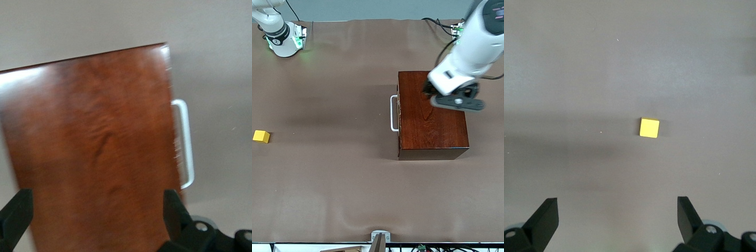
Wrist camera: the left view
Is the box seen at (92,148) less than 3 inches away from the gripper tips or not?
nope
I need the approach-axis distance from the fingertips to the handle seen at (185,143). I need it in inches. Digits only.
15.5
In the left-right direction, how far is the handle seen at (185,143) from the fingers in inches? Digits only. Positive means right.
7.7
